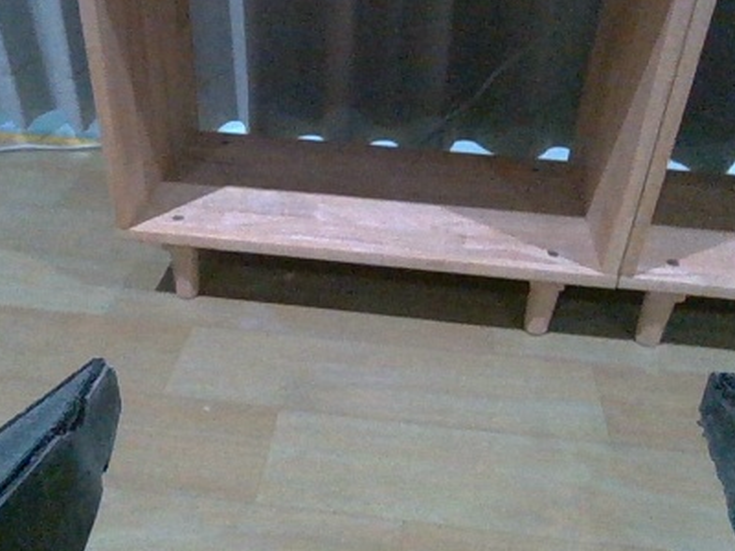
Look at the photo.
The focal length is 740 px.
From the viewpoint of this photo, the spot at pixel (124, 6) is 30 inches away.
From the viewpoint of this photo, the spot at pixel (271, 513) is 28 inches away.
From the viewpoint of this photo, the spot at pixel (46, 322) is 36 inches away.
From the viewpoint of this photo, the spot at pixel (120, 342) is 35 inches away.
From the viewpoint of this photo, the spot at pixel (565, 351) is 36 inches away.
